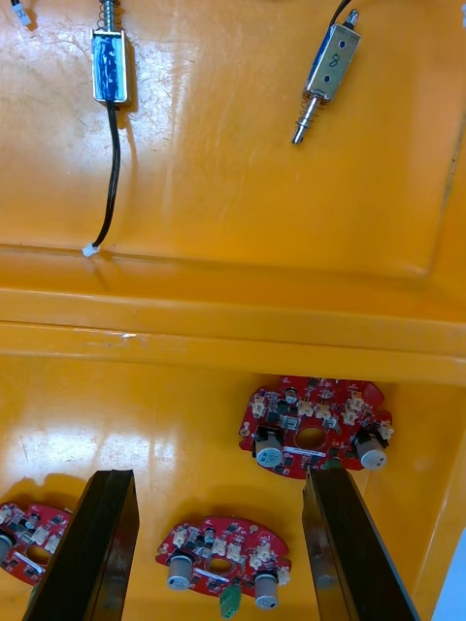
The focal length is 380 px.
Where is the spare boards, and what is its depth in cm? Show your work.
Pixel: (311, 429)
Edge pixels: (242, 424), (392, 432)
Size in the image = √((392 - 242)² + (432 - 424)²) = 150 px
Physical size ≈ 9.1 cm
Depth = focal length · physical size / size in the image = 380 · 9.1 / 150 = 23.1 cm
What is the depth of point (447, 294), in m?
0.199
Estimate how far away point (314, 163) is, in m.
0.203
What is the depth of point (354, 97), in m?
0.194
